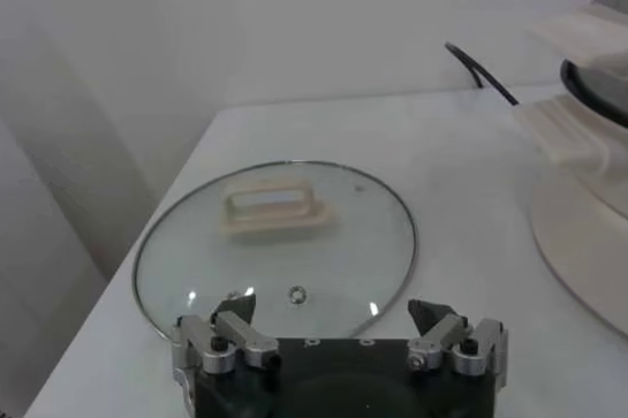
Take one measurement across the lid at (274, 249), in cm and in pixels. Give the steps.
Actual size: about 27.6 cm
Edge pixels: (138, 250), (416, 248)
Size in pixels = sqrt((416 - 138)^2 + (250 - 248)^2) = 278 px
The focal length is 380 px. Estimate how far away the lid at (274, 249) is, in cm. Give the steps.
Depth = focal length * actual size / size in pixels = 380 * 27.6 / 278 = 37.7 cm
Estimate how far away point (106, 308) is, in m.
0.340
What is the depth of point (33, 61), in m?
0.621
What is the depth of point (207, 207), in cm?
43.0
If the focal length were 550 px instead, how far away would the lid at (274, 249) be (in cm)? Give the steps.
Depth = focal length * actual size / size in pixels = 550 * 27.6 / 278 = 54.6 cm
